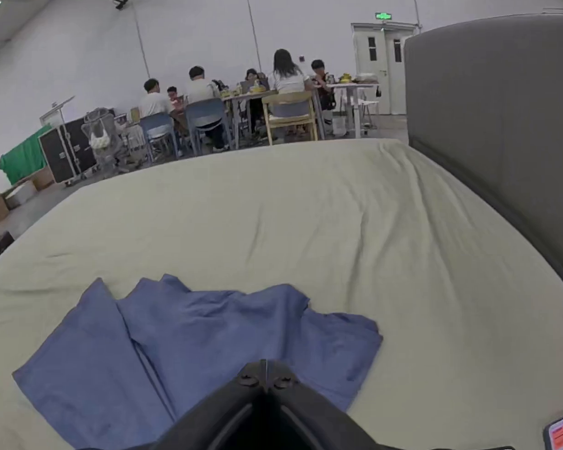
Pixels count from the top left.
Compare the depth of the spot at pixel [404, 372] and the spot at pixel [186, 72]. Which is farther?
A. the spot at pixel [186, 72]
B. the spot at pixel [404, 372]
A
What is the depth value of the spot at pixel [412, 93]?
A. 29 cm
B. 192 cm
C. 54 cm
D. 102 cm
D
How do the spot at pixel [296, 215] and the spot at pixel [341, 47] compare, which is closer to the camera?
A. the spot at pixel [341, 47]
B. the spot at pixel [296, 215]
B
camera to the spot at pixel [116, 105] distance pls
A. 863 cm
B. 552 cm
B
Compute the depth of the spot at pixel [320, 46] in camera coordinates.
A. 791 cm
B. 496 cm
B
